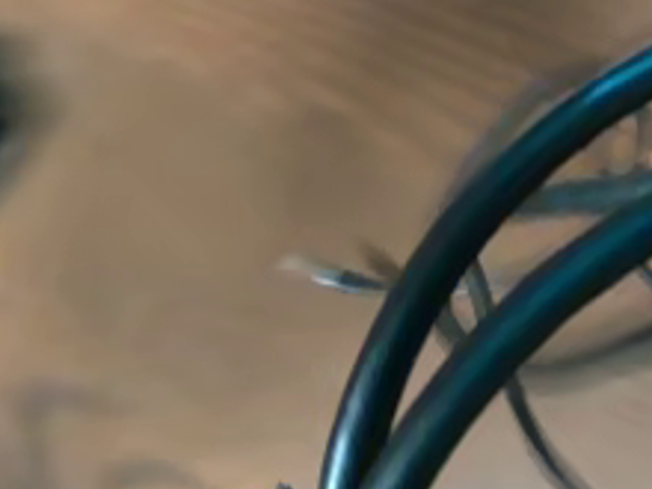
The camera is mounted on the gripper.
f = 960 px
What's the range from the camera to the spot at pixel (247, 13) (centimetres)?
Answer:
~55.5 centimetres
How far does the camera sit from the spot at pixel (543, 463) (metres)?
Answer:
~0.366 metres
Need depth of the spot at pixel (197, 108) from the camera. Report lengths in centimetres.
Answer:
~55.7 centimetres
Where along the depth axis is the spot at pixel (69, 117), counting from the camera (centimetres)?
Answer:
~63.5 centimetres
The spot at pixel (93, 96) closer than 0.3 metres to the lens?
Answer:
nope
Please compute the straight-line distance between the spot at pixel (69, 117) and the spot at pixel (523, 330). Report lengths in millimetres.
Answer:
~584 millimetres
